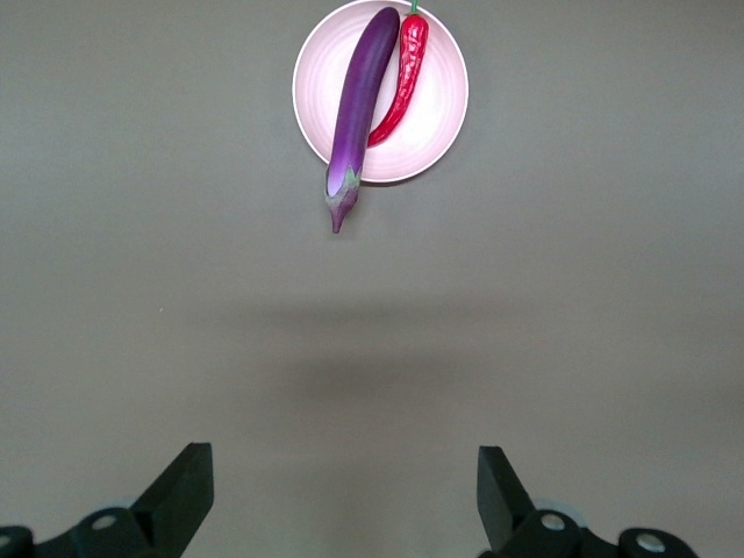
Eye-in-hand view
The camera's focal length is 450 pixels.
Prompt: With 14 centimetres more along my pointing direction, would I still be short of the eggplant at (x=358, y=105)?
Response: yep

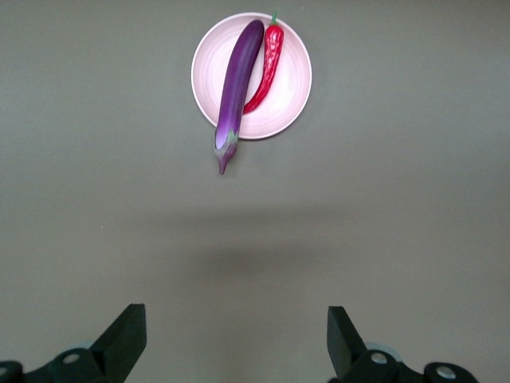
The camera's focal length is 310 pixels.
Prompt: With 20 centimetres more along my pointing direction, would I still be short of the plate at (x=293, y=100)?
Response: yep

